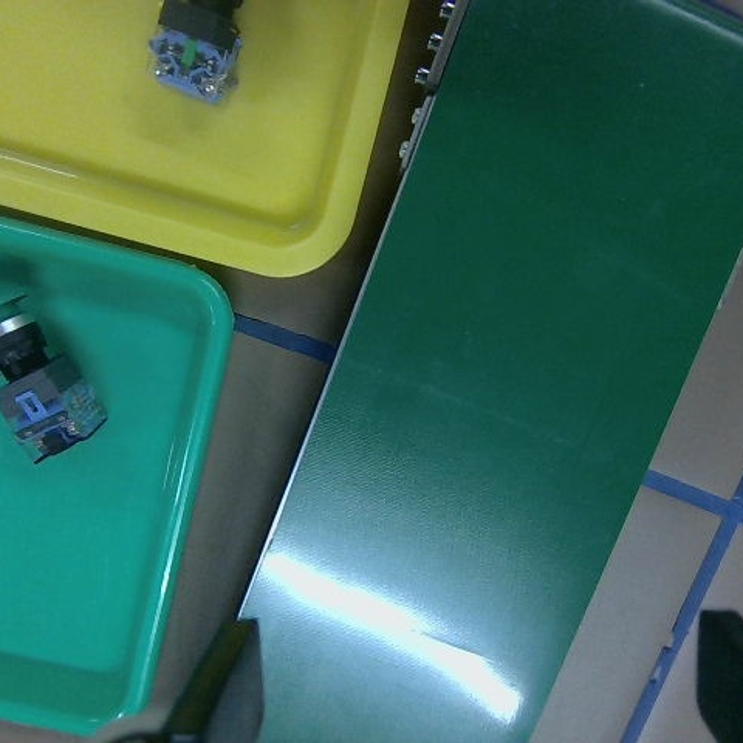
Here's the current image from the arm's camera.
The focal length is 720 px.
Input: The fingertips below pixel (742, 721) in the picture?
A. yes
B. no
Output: B
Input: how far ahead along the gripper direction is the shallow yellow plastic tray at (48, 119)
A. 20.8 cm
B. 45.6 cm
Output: A
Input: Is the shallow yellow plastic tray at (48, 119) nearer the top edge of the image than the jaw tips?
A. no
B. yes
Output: B
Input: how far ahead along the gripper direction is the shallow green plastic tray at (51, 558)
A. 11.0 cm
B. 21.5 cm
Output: B
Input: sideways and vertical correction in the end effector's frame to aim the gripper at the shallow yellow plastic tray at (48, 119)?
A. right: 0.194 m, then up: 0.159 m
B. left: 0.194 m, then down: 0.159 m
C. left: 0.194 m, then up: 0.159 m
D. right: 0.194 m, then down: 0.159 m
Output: C
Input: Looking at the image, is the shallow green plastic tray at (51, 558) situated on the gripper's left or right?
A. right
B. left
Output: B
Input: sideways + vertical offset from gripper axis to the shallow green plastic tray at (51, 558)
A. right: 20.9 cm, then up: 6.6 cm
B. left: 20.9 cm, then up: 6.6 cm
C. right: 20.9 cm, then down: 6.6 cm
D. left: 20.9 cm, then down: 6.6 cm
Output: D
